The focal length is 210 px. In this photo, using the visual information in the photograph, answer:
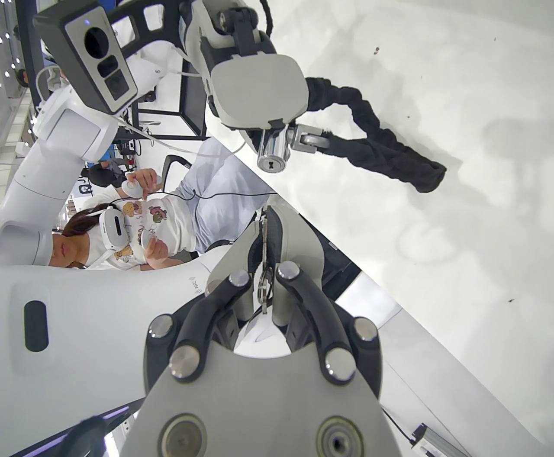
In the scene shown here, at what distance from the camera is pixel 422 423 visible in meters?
0.901

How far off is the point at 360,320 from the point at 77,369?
34.9cm

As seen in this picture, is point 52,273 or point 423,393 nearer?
point 52,273

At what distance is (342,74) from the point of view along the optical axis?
316 mm

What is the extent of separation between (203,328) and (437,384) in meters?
1.296

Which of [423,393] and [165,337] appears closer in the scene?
[165,337]

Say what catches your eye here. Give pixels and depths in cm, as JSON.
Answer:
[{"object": "key", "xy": [265, 236], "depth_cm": 11.0}]

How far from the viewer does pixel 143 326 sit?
310 mm

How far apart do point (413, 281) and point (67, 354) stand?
477 millimetres

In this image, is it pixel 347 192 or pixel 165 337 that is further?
pixel 347 192

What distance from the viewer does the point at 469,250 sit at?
0.242 m

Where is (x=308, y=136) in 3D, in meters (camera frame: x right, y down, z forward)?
(0.026, -0.056, 0.138)

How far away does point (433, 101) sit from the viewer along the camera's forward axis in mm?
239

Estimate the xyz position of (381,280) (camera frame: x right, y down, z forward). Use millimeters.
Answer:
(187, 103, 338)

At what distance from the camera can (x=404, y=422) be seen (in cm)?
97.8

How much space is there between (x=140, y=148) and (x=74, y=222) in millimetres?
3754

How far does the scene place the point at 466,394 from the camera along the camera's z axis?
0.745 meters

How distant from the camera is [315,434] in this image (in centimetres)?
4.5
